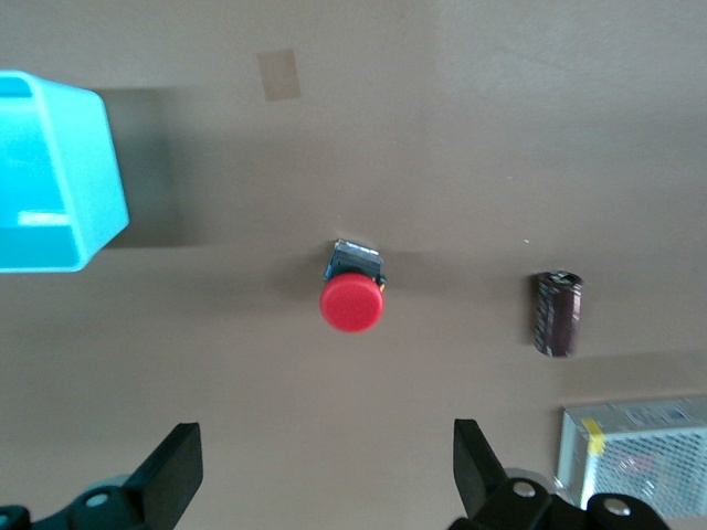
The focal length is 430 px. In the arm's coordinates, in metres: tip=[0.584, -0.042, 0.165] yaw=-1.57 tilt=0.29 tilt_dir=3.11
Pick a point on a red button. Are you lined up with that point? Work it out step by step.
Red button: pixel (354, 300)
Spot straight below the gripper: (340, 311)
Gap right in the picture ≈ 0.009 m
Gap up in the picture ≈ 0.007 m
Picture right, in the arm's axes = (cos(yaw), sin(yaw)) = (cos(-1.57), sin(-1.57)) = (0.001, -1.000)
Picture up, in the arm's axes = (-sin(yaw), cos(yaw)) = (1.000, 0.001)
Move = gap right × picture right + gap up × picture up = 0.009 × (0.001, -1.000) + 0.007 × (1.000, 0.001) = (0.007, -0.009) m
Target = tip + move = (0.584, -0.042) + (0.007, -0.009) = (0.591, -0.051) m
Distance to move = √(0.007² + (-0.009)²) = 0.011 m
Lined up (within 0.02 m)? 0.011 < 0.02, so yes
